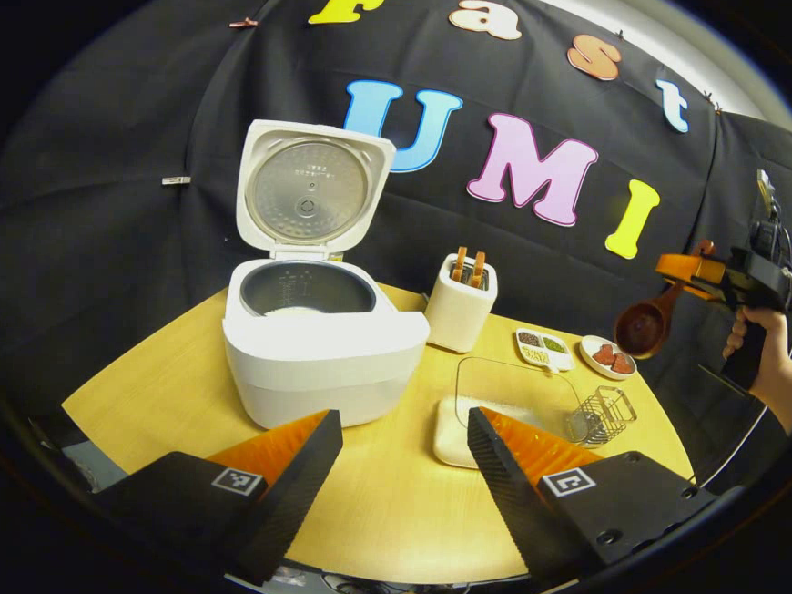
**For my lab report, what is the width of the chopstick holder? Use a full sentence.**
Edge to edge, the chopstick holder spans 4.9in.

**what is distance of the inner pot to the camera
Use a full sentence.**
Measured from the camera, the inner pot is 20.2in away.

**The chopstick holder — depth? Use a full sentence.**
The chopstick holder lies at roughly 21.7in from the camera.

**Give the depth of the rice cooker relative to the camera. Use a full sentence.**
The camera's distance to the rice cooker comes out to 10.0in.

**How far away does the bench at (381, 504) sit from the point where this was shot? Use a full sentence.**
The estimated depth of the bench from the camera is 9.8in.

